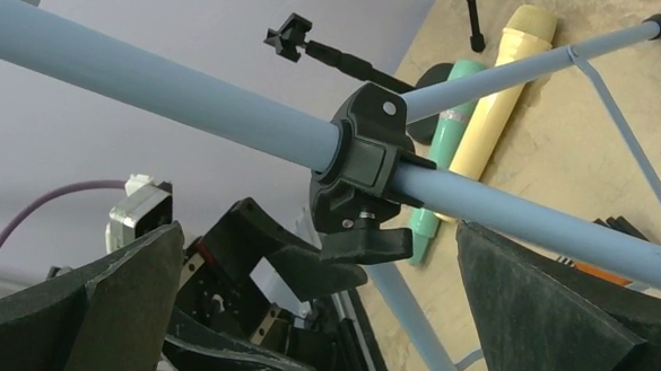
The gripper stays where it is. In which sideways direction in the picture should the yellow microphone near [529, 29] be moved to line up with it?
Left
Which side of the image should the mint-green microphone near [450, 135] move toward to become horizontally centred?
Left
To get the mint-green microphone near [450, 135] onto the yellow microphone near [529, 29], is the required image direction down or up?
Up
